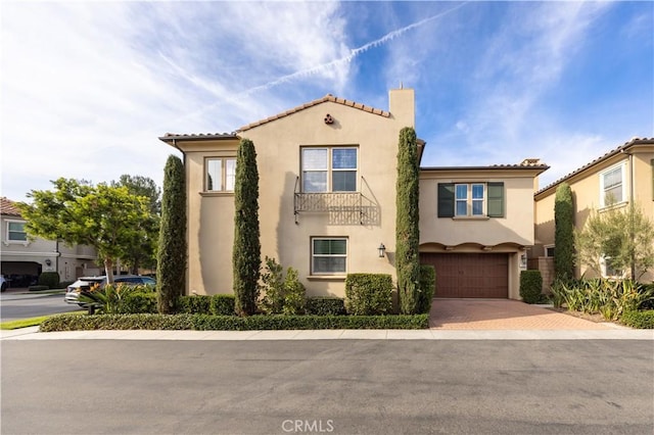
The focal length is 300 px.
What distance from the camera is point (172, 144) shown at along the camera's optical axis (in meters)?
11.8

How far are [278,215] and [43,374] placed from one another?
281 inches

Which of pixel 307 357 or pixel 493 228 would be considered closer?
pixel 307 357

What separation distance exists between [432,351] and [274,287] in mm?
5354

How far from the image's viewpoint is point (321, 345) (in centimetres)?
775

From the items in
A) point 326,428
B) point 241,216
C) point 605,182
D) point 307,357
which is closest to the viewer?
point 326,428

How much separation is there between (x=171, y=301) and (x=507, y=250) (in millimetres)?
14540

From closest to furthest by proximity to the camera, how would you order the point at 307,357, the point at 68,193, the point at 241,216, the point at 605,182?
the point at 307,357 → the point at 241,216 → the point at 605,182 → the point at 68,193

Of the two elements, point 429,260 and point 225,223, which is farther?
point 429,260

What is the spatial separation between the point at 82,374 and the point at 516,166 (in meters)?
16.4

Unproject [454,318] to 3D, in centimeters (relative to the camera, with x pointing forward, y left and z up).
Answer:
(1068, -452, -358)

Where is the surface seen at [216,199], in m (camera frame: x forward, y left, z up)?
(11.55, 4.26, 0.69)

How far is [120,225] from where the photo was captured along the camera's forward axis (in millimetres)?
15797

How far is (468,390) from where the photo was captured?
16.8ft

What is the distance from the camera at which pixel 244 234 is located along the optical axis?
10102mm

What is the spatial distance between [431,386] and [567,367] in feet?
10.4

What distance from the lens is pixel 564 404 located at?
461cm

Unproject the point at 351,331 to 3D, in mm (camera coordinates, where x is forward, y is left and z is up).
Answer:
(9109, -728, -3456)

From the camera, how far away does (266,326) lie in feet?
31.2

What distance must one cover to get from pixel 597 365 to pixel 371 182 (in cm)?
747

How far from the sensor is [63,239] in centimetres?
1550

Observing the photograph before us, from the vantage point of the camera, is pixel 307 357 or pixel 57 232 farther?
pixel 57 232

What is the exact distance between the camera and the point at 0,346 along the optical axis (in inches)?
326
